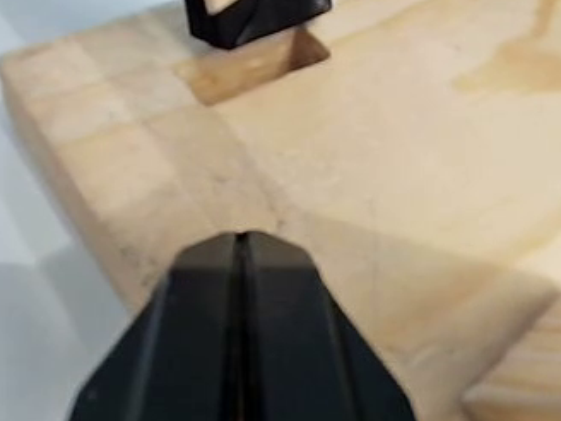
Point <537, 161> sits six inches from the camera.
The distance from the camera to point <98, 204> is four inches.
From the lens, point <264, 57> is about six inches away.
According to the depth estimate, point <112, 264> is four inches from the camera.
